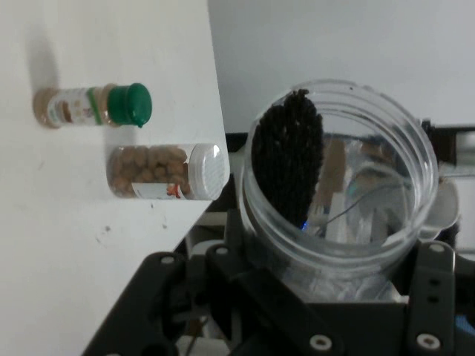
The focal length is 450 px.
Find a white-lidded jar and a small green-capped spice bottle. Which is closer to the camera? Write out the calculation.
White-lidded jar: at (180, 172), depth ≈ 48.2 cm
Small green-capped spice bottle: at (114, 105), depth ≈ 38.0 cm
Comparison: 38.0 < 48.2
Answer: small green-capped spice bottle
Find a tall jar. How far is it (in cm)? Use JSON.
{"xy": [322, 250], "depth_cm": 14.2}
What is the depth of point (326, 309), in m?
0.116
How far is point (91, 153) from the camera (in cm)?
48.2
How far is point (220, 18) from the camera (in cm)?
100.7
